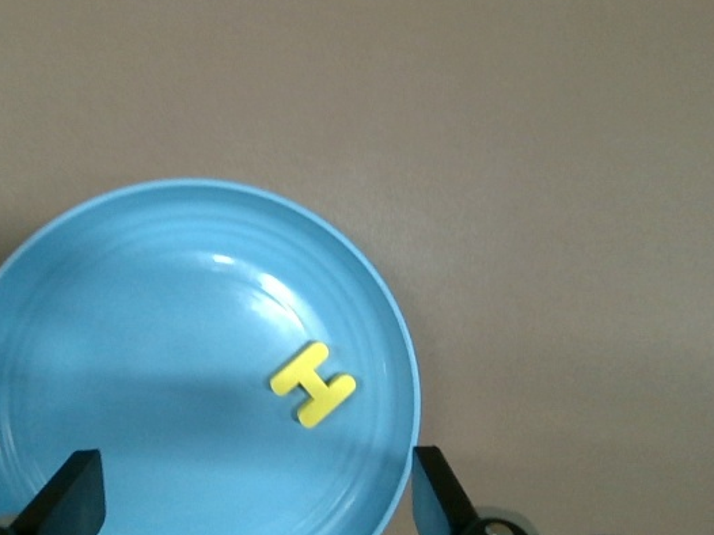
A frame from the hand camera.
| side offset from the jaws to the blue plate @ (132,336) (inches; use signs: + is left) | 2.4 |
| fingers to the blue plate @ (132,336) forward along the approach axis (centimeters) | 7.5 |
